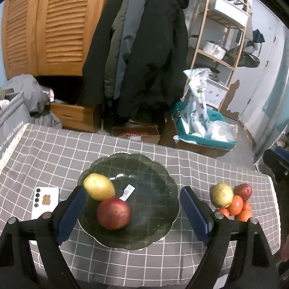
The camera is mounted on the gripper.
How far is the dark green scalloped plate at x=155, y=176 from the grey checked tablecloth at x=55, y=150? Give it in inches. 12.2 inches
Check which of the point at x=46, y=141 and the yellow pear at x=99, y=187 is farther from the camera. the point at x=46, y=141
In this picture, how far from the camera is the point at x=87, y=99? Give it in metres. 0.589 metres
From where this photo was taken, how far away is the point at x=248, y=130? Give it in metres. 1.555 metres
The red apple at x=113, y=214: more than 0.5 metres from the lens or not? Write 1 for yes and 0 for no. 0
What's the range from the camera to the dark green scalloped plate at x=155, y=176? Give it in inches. 13.9 inches
